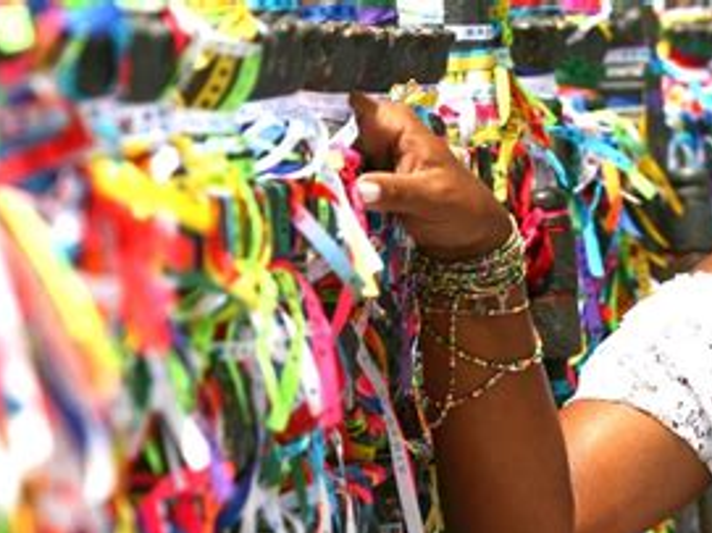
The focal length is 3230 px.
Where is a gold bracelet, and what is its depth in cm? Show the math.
Location: (482, 363)
Edge pixels: (429, 421), (539, 334)
Span in the image = √((539 − 429)² + (421 − 334)²) = 140 px
True span ≈ 9.0 cm
Depth = focal length × true span / span in the image = 3230 × 9.0 / 140 = 207.6 cm
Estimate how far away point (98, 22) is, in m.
1.62
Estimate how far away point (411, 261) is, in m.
2.06
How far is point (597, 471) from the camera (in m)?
2.16
